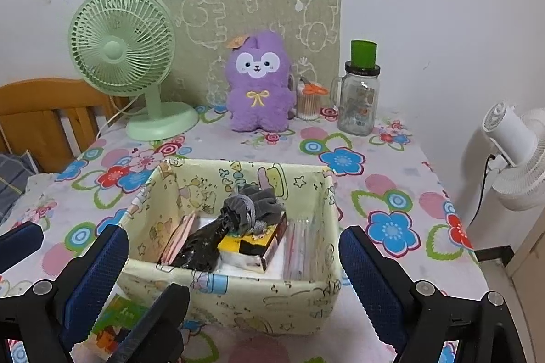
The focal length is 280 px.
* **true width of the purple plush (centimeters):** 12
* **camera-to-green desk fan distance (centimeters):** 43
